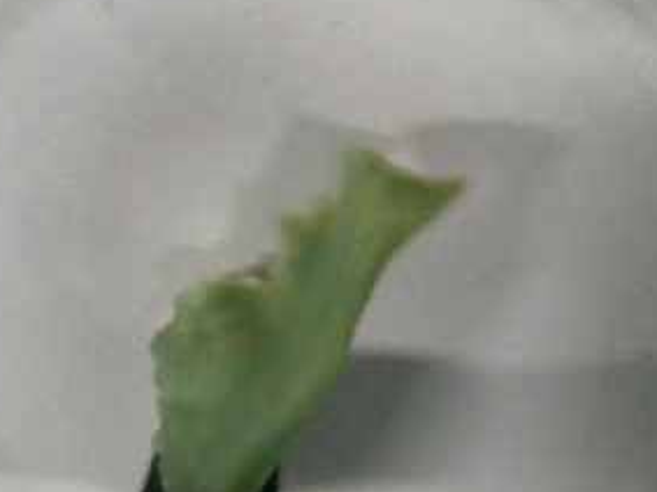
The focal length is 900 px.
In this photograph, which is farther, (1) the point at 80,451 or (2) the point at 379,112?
(1) the point at 80,451

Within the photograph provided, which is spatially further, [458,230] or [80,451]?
[80,451]

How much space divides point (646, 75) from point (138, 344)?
0.092 meters

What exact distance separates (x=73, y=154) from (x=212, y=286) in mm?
30

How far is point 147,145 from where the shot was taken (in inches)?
5.37

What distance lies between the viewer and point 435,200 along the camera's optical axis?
5.41 inches

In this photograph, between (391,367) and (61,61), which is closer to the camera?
(61,61)

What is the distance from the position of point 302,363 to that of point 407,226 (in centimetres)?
2.7

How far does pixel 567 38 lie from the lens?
12.0 centimetres

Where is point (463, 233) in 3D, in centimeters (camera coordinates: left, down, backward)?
(-2.1, -0.2, -14.2)

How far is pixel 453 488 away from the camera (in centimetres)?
16.7

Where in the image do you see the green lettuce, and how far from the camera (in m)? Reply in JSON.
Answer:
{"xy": [275, 330], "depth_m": 0.141}

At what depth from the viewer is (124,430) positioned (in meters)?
0.164

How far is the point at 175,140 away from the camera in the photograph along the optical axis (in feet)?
0.445

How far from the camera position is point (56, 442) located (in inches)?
6.53

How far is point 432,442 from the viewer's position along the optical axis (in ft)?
0.534

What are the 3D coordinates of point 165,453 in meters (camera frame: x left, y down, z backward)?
(0.026, 0.032, -0.141)

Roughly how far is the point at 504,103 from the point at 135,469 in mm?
96
